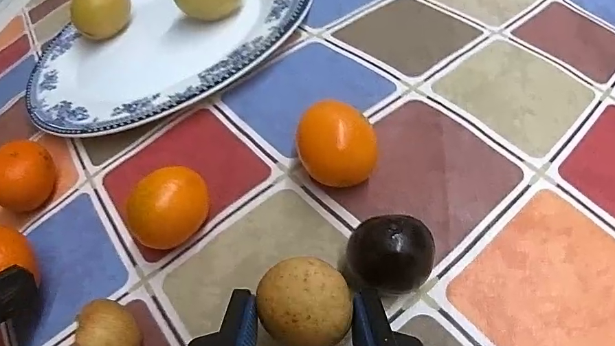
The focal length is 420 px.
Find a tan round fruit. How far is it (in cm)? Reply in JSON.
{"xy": [303, 298], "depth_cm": 11.1}
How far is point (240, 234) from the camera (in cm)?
16.9
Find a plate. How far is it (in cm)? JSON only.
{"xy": [85, 87], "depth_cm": 25.1}
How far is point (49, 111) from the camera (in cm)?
23.3
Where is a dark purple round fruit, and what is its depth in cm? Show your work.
Position in the image: (391, 252)
Edges: (346, 253), (434, 253)
Size in pixels = 434 − 346 = 88 px
True size ≈ 2.9 cm
Depth = focal length × true size / size in pixels = 420 × 2.9 / 88 = 13.8 cm
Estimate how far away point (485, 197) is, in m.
0.16
